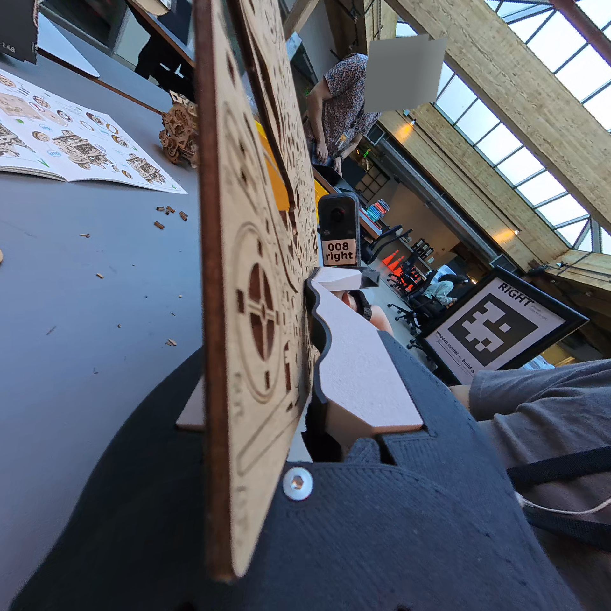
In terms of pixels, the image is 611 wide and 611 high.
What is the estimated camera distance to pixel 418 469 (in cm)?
5.6

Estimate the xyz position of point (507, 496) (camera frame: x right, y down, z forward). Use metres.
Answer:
(0.041, 0.038, 0.052)

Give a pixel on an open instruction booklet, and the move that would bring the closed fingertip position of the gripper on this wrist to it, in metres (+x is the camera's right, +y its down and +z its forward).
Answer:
[76,138], offset (-0.219, -0.145, 0.093)

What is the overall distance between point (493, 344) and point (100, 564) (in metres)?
0.817

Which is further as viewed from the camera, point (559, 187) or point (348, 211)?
point (559, 187)

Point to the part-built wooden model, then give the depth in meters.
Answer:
[178,132], 0.360 meters

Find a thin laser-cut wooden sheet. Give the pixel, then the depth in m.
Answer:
(254, 297), 0.049 m

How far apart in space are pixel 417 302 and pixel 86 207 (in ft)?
14.258

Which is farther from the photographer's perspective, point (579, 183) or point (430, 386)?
point (579, 183)

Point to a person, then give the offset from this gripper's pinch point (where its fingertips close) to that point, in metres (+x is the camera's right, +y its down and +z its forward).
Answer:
(344, 109), offset (0.275, -1.379, 1.668)

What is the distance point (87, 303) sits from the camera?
156 mm

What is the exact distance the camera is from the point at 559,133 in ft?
10.447

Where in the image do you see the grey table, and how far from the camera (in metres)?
(82,297), 0.156 metres

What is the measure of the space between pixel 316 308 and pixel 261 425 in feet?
0.210

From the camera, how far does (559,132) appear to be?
3.182m

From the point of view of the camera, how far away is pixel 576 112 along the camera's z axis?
3101 millimetres

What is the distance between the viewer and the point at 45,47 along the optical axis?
13.30 inches

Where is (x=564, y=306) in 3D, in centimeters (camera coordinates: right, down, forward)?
(58.4, 0.3, 57.9)

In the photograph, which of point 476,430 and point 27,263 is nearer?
point 476,430

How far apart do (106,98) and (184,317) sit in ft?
1.315

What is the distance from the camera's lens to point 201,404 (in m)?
0.070

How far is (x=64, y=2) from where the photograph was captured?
303.0 cm
